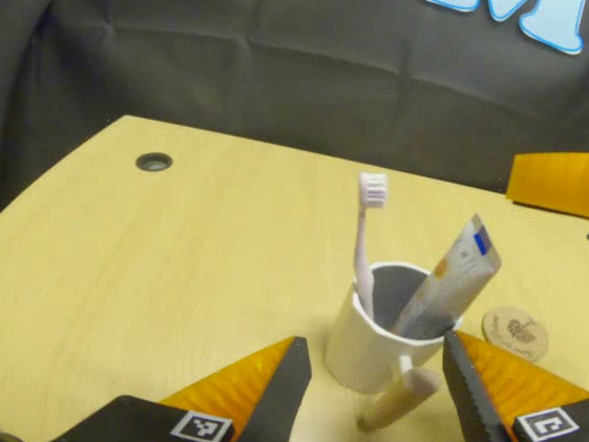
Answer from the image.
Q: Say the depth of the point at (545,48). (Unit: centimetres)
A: 42.9 cm
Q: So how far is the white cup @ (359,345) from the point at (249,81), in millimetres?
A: 569 mm
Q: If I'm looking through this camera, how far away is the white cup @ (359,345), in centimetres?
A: 22.1 cm
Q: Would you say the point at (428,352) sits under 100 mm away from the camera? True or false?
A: false
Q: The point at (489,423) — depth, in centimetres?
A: 6.8 cm
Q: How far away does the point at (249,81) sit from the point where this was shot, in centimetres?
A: 59.8 cm
